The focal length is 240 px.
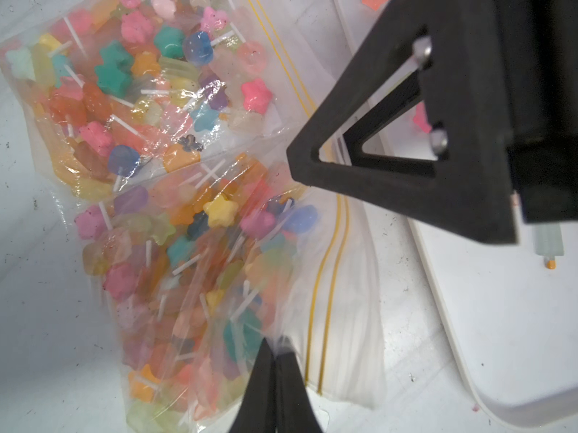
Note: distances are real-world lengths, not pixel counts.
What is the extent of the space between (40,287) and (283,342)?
195 millimetres

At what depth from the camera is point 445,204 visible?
0.208 feet

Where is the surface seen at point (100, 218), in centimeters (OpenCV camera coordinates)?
(-13.3, 0.1, 16.6)

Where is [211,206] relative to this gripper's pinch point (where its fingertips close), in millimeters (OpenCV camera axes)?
(-49, -55, 69)

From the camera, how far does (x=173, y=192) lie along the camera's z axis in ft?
0.560

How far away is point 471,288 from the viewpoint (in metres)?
0.176

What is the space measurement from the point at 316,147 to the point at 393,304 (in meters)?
0.130

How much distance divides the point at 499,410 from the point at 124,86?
0.330 metres

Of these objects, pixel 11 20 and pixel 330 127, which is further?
pixel 11 20

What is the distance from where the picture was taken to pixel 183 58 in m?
0.175

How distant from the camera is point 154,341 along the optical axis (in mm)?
157

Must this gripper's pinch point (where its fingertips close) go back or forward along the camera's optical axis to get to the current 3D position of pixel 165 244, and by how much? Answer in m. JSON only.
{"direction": "forward", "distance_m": 0.066}

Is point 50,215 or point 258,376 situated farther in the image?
point 50,215

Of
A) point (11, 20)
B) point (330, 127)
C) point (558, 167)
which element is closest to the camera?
point (558, 167)

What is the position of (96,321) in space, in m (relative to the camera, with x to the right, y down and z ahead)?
(-0.137, 0.070, 0.168)

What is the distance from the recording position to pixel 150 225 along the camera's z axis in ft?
0.537

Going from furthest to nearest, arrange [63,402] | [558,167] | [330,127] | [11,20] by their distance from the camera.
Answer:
[11,20] → [63,402] → [330,127] → [558,167]

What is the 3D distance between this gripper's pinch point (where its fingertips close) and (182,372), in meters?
0.096

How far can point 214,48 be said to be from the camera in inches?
6.97

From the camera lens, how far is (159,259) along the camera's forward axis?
0.527ft

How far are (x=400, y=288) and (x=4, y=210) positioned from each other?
29.9 centimetres

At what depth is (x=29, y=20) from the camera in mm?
190

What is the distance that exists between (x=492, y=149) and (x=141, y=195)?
0.191m

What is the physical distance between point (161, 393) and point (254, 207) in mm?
127

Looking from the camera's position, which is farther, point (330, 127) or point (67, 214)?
point (67, 214)

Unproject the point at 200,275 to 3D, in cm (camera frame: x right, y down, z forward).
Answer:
(-5.9, 3.7, 15.9)

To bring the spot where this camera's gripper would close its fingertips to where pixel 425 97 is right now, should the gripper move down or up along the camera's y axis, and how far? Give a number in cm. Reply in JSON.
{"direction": "up", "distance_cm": 7.6}
